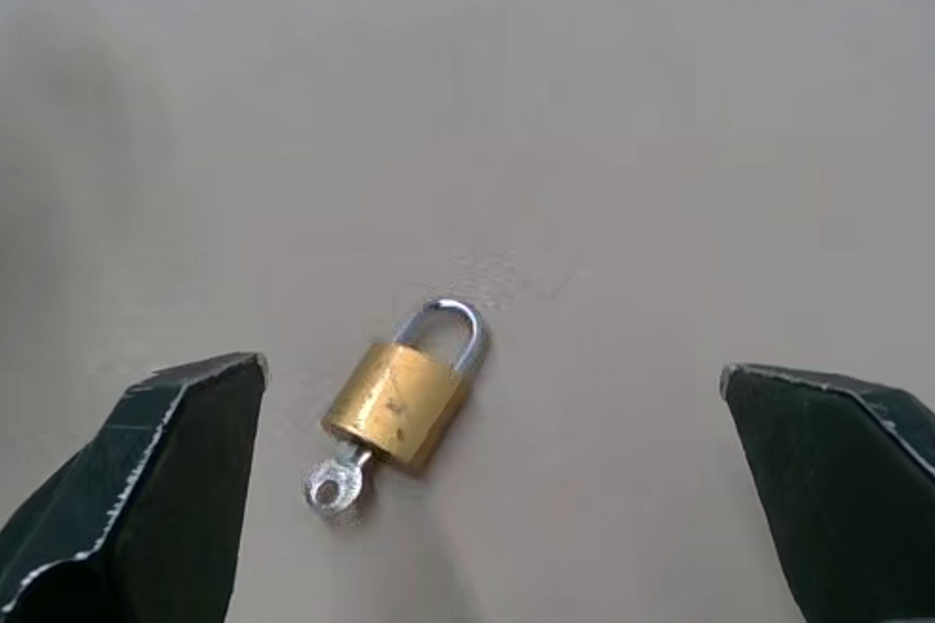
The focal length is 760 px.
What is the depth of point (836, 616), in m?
0.077
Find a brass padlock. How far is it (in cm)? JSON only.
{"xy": [400, 399], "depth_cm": 16.4}
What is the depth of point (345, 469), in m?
0.167
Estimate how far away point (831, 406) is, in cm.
7.7
